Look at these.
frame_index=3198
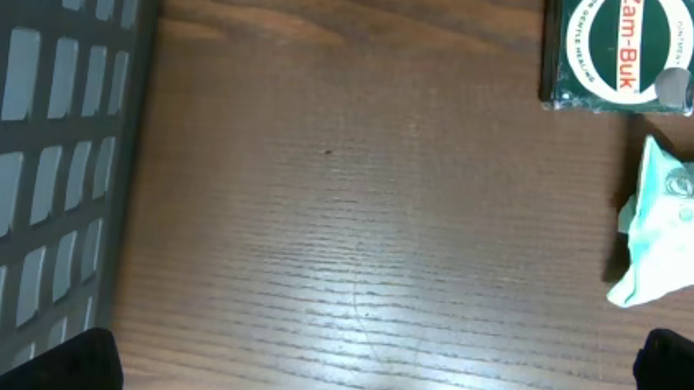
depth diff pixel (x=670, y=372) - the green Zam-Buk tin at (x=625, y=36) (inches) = -5.7
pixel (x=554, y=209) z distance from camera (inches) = 10.3
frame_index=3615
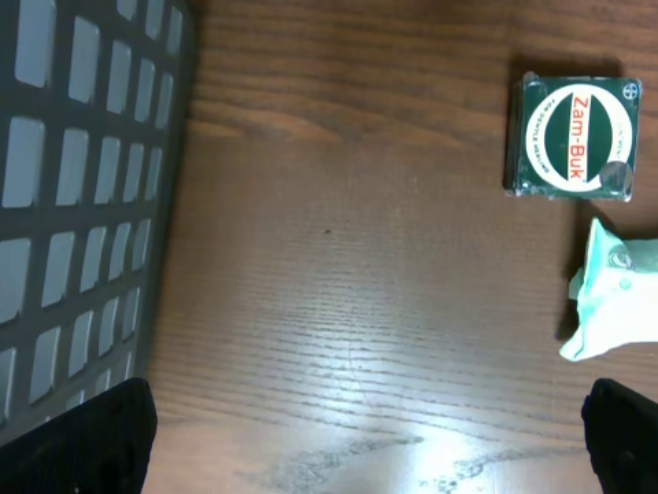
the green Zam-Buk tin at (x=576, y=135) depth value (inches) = 8.8
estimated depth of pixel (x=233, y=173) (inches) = 10.9
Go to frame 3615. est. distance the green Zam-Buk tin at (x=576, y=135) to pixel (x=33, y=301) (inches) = 9.9
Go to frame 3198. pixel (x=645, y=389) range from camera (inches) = 3.5
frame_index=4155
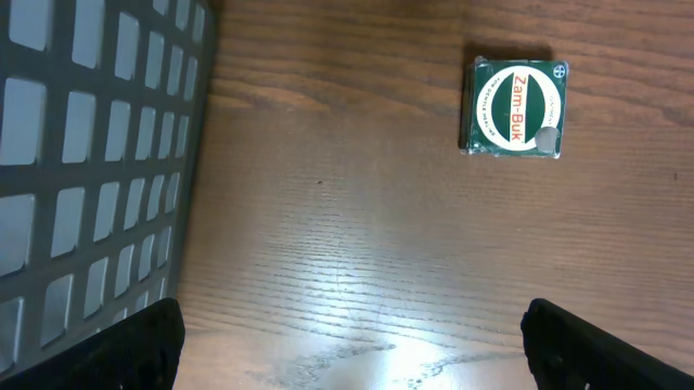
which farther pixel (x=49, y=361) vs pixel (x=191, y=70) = pixel (x=191, y=70)
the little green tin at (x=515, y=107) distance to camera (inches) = 9.2
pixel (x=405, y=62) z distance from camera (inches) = 10.1
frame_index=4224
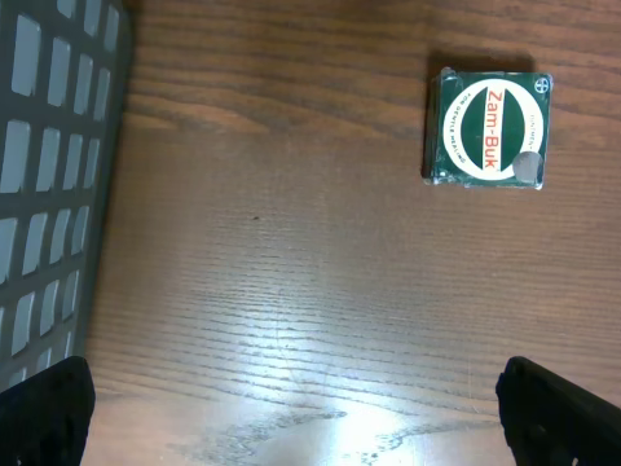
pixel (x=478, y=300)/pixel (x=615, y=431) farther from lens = pixel (x=478, y=300)
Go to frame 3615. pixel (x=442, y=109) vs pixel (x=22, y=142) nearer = pixel (x=22, y=142)
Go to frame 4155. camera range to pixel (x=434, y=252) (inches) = 10.6
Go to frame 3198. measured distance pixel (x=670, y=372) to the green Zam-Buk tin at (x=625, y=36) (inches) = 7.4
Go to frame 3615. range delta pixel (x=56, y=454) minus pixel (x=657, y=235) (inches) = -6.6
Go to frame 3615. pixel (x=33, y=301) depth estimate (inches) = 6.4
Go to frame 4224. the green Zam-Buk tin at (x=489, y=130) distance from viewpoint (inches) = 9.4
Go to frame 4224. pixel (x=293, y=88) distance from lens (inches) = 10.3
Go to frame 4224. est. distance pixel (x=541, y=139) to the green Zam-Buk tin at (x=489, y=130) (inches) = 1.1
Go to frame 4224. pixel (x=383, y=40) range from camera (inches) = 10.1
